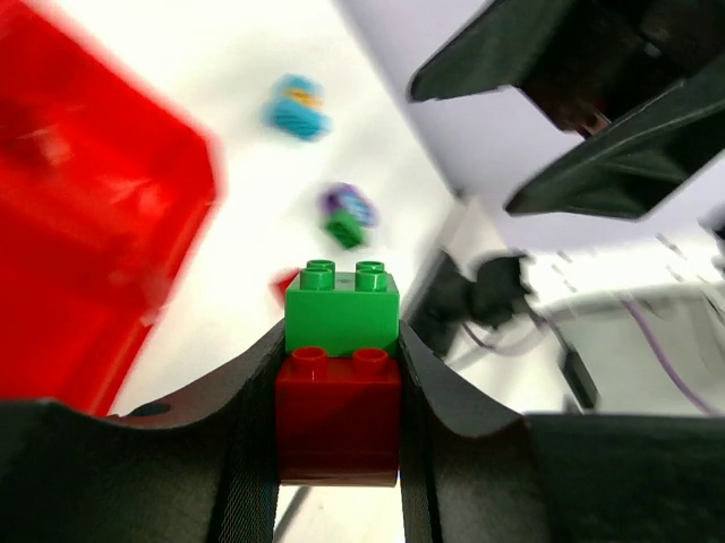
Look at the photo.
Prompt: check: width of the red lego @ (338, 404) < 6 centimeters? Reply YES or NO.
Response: YES.

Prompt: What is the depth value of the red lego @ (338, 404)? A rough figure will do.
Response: 11 centimeters.

